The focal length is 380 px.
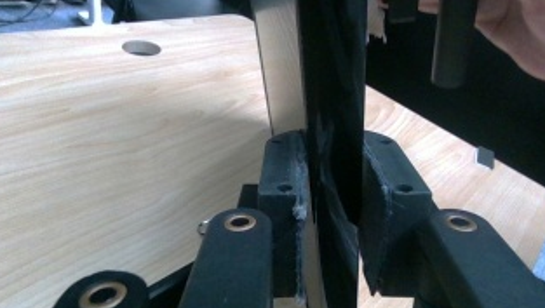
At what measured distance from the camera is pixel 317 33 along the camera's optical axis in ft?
0.237

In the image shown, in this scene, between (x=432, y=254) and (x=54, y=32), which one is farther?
(x=54, y=32)

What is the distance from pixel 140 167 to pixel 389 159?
285mm

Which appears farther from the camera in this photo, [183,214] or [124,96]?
[124,96]

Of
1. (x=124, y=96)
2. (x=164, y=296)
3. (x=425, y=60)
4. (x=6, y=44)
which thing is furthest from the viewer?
(x=425, y=60)

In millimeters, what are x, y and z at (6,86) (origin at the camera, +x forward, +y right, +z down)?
(392, -267, -68)

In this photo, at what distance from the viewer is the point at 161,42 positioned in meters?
0.549

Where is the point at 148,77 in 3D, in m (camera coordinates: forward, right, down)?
(0.462, -0.148, -0.092)

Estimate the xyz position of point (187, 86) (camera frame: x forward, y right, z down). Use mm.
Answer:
(465, -103, -83)

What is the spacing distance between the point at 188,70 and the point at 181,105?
9.0cm

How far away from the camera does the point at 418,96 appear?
1.293 m

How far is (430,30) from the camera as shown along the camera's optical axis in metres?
1.204

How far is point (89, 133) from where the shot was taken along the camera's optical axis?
359mm

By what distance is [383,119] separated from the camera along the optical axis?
0.502 metres

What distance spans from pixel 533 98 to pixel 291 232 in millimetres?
1231

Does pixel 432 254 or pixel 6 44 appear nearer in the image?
pixel 432 254

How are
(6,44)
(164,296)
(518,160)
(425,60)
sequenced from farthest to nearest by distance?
(425,60)
(518,160)
(6,44)
(164,296)

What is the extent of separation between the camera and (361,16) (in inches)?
2.73

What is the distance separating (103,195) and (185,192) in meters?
0.062

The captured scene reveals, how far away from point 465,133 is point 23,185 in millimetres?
1237

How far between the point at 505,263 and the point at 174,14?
114.0 cm

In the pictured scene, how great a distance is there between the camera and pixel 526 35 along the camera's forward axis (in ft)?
0.732

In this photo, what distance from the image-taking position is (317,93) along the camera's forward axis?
77mm
